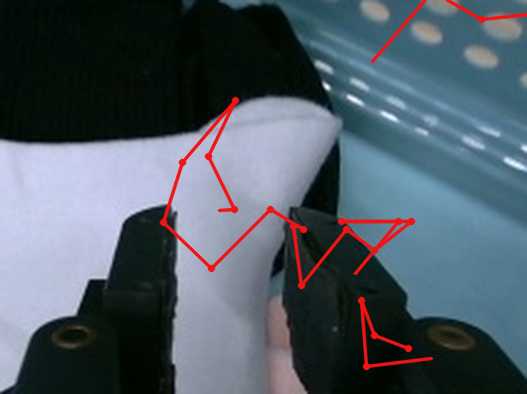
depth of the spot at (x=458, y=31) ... 0.143 m.
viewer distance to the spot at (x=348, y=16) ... 0.163 m.
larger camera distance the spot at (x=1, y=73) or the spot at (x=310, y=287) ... The spot at (x=1, y=73).
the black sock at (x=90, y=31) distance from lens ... 0.167 m.
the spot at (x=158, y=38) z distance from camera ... 0.162 m.
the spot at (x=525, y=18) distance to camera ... 0.128 m.
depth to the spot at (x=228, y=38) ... 0.154 m.
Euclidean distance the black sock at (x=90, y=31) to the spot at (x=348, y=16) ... 0.078 m.
